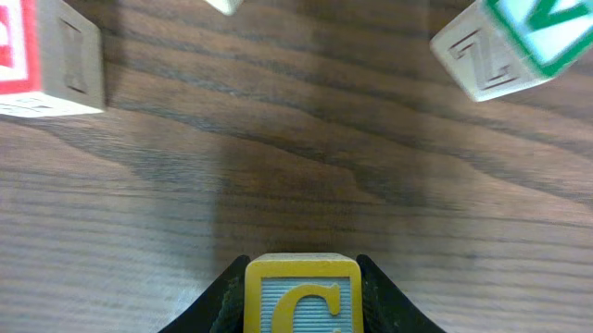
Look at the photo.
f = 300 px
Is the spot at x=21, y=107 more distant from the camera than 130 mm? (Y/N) N
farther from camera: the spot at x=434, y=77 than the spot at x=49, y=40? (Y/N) Y
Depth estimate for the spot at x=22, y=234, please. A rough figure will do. 105 mm
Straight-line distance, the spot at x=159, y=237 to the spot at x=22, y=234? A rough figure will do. 48 mm
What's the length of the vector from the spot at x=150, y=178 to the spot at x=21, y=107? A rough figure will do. 41 mm
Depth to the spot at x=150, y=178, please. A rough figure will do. 107 mm
